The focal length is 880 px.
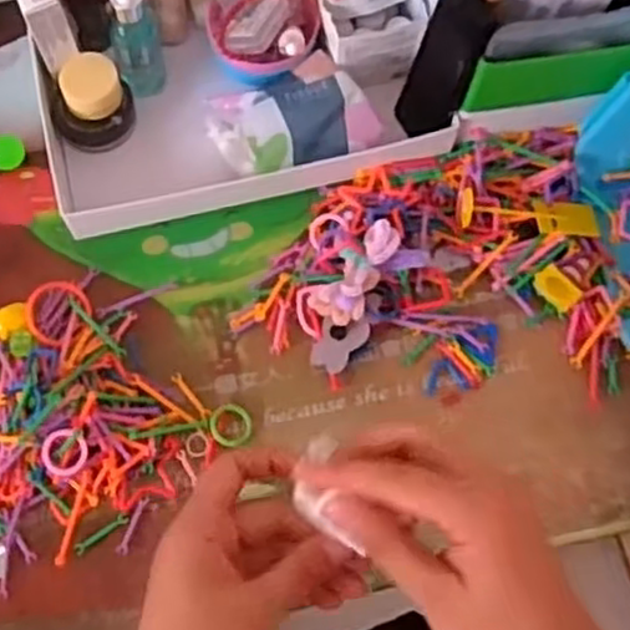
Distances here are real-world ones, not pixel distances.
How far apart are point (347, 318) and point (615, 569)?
84.1 cm

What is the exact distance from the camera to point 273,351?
2.082ft

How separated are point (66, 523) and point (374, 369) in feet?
0.781

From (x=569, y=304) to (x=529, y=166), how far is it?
0.111 m

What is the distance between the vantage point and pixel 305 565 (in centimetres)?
40.0

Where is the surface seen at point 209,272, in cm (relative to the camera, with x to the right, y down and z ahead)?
(-8.0, -3.3, 65.1)

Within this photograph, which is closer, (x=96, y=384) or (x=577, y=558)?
(x=96, y=384)

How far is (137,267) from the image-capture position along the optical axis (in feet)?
2.120

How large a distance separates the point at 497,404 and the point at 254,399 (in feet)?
0.554

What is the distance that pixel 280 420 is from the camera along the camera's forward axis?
621 millimetres

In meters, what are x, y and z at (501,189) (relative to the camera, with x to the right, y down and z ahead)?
(0.138, -0.096, 0.674)

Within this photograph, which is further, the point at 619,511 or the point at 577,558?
the point at 577,558

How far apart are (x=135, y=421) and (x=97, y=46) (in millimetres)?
285

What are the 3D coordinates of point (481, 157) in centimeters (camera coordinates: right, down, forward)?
(12.2, -12.0, 66.8)

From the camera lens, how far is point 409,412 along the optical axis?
63.3 centimetres

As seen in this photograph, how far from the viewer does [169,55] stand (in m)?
0.686

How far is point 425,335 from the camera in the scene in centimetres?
64.2

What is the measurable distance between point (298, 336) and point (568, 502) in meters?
0.211

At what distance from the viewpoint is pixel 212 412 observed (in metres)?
0.618

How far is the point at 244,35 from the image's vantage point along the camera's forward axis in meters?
0.629
